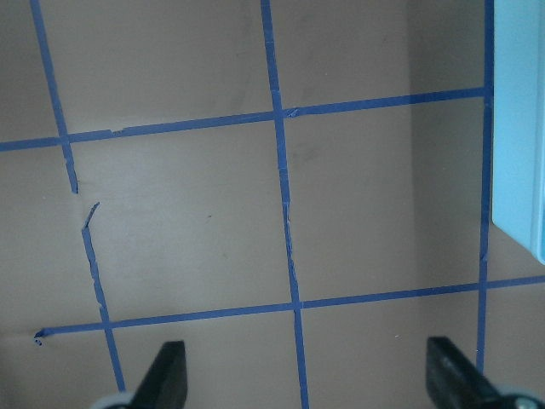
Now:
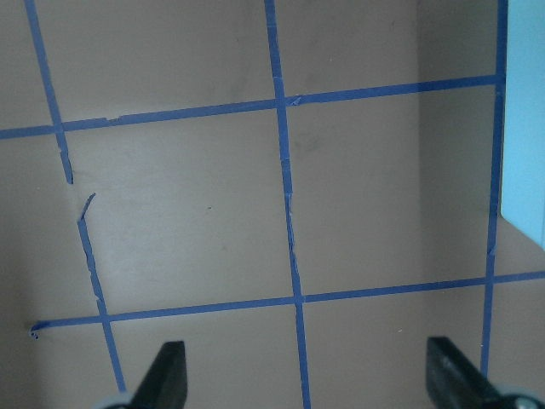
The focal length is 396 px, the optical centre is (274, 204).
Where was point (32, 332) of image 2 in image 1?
[36, 339]
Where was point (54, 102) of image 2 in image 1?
[60, 115]
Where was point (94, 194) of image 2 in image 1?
[98, 203]
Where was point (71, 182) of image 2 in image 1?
[76, 192]
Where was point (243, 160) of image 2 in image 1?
[243, 170]
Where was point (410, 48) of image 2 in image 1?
[402, 63]
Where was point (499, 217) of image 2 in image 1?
[491, 224]
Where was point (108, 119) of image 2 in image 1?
[113, 131]
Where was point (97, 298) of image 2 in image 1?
[100, 305]
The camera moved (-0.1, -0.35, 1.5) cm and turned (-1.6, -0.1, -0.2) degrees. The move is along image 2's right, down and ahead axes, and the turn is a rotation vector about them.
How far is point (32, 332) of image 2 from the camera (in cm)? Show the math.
In image 1: (36, 339)
Lens distortion: small
Without the rotation = (36, 339) rotated by (1.6, 0.1, 0.2) degrees = (39, 326)
Shift in x = 39 - 32 = 7 px, too small to triangulate
Depth by eye: about 51.1 cm
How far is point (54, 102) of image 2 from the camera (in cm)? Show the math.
In image 1: (60, 115)
Lens distortion: small
Without the rotation = (60, 115) rotated by (1.6, 0.1, 0.2) degrees = (60, 103)
Shift in x = 60 - 54 = 6 px, too small to triangulate
Depth by eye: about 43.0 cm
